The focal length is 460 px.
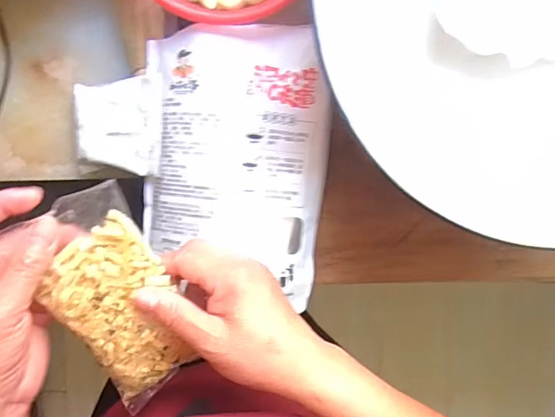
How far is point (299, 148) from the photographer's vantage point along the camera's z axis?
0.377 m

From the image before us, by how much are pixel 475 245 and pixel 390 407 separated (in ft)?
0.697

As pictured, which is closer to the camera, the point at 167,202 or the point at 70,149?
the point at 167,202

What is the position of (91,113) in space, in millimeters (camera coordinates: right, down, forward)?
(-165, -84, 401)

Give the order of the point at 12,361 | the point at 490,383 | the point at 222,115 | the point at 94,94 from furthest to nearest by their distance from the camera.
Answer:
1. the point at 490,383
2. the point at 94,94
3. the point at 222,115
4. the point at 12,361

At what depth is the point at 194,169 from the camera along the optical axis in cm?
36.1

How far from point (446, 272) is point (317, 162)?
169mm

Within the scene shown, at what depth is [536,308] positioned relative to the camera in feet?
4.570

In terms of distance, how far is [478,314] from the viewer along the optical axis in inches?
55.15

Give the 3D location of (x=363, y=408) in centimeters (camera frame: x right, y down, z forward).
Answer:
(5.0, 11.8, 26.8)

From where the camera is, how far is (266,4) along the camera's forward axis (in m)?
0.373

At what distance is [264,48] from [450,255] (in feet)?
0.820

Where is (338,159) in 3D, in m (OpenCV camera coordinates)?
(0.054, -0.044, 0.416)

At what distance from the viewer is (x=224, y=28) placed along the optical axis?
0.366 meters

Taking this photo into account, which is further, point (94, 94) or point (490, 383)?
point (490, 383)

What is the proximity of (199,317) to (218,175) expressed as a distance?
4.94 inches

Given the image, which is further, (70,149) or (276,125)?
(70,149)

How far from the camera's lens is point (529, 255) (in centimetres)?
43.7

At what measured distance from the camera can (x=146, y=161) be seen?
38.4 cm

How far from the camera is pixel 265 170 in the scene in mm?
371

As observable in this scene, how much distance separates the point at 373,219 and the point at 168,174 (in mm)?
190

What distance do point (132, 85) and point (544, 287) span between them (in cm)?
139.1

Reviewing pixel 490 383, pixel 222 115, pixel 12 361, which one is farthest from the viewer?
pixel 490 383
